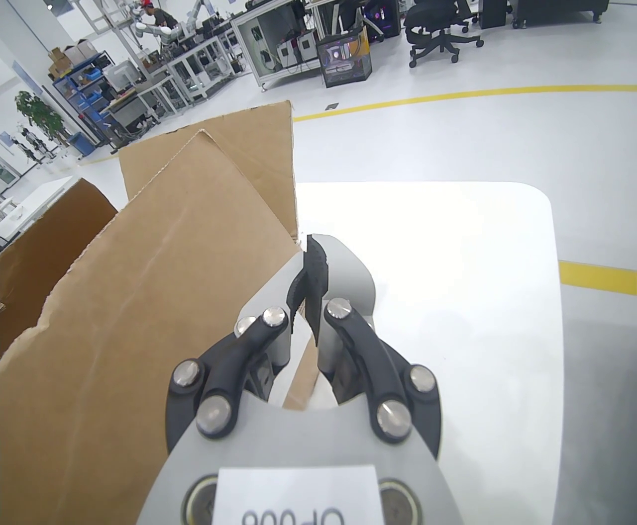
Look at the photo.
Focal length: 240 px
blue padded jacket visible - Nope
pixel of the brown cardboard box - [150, 299]
